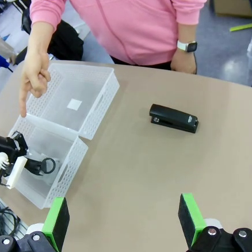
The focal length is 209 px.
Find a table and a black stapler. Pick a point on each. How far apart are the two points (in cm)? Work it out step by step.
Table: pixel (167, 172), depth: about 47.1 cm
Black stapler: pixel (173, 117), depth: about 46.7 cm
Difference in the image plane: about 12.7 cm
Depth difference = 47.1 - 46.7 = 0.4 cm
Distance = sqrt(difference in the image plane^2 + depth difference^2) = sqrt(12.7^2 + 0.4^2) = 12.7 cm
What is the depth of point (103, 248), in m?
0.456
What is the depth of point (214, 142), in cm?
45.3
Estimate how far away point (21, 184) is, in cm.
58.7
